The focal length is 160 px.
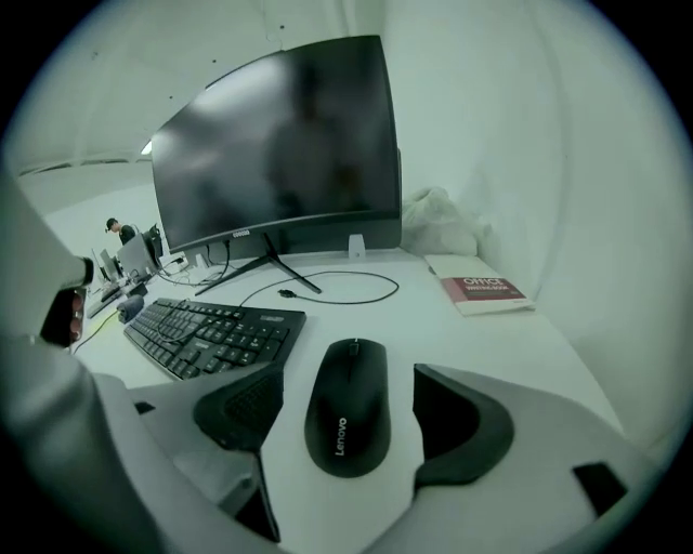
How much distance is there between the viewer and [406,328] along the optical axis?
0.601 ft

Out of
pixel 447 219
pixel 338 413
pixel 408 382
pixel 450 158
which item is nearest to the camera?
pixel 338 413

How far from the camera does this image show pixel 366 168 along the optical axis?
0.736 ft

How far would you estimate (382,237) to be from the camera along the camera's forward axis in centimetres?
37.6

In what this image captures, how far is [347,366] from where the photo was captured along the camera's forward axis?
121mm

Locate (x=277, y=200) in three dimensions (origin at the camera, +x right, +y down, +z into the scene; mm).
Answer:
(-121, -141, 261)

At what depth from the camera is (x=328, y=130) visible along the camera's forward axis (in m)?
0.202

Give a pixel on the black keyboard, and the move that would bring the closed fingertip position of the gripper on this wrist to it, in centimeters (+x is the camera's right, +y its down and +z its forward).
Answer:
(211, 331), offset (-16.5, 1.3, 6.2)

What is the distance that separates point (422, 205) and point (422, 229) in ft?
0.251

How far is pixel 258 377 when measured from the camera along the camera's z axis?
73 mm

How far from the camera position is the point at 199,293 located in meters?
0.307

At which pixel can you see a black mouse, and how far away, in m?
(349,407), 0.094 m

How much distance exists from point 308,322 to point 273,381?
126 mm

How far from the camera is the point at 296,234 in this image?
398mm

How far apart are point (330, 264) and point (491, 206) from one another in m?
0.403

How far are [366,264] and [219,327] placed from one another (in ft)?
0.951

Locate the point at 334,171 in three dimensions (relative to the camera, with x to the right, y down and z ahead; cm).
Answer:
(-2.0, -17.3, 23.1)

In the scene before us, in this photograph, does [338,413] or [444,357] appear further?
[444,357]

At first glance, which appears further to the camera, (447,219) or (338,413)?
(447,219)
